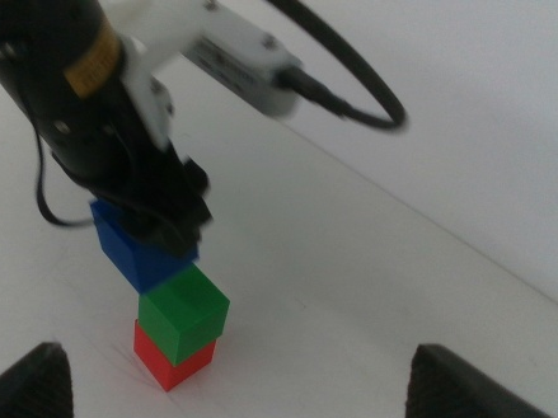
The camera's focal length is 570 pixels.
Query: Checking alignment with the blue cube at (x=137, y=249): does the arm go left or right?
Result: Left.
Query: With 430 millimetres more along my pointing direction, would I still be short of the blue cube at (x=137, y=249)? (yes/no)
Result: No.
